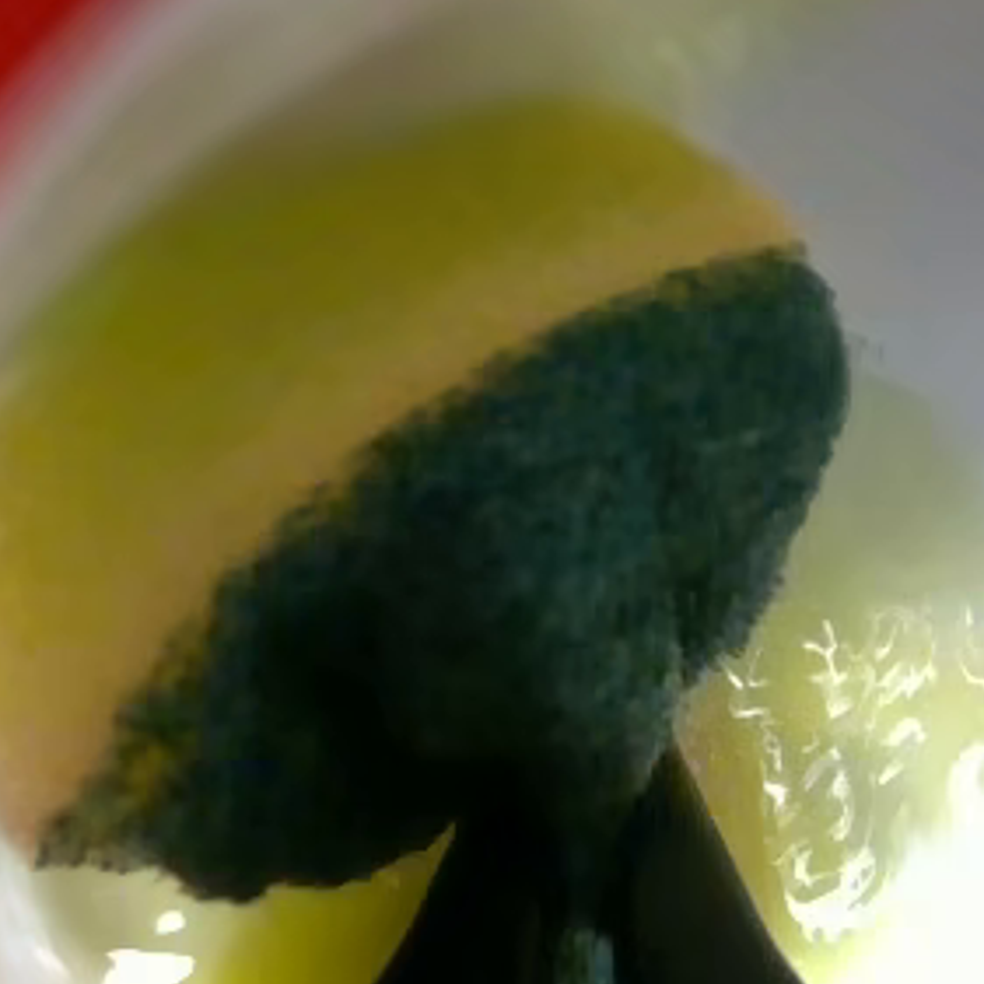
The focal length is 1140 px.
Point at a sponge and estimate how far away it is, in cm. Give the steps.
Pixel: (334, 541)
Edges: (155, 865), (582, 101)
Size in the image = sqrt((582 - 155)^2 + (865 - 101)^2) = 875 px
Actual size: about 7.0 cm
Depth = focal length * actual size / size in the image = 1140 * 7.0 / 875 = 9.1 cm
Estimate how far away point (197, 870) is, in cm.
9.3
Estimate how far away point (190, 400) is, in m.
0.08
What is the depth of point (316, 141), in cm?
8.1
